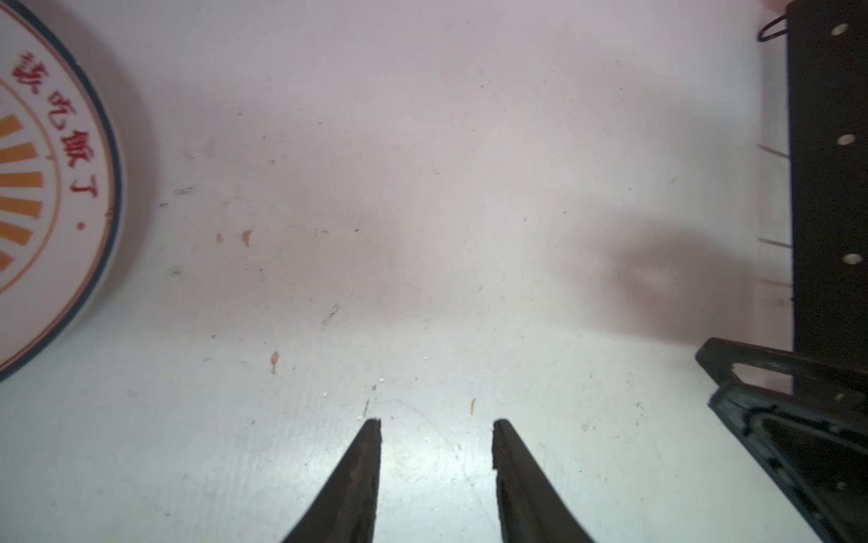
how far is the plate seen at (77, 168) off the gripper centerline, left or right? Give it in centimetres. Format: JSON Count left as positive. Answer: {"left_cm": 15.9}
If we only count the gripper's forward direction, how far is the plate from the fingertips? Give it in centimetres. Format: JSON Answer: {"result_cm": 7.6}
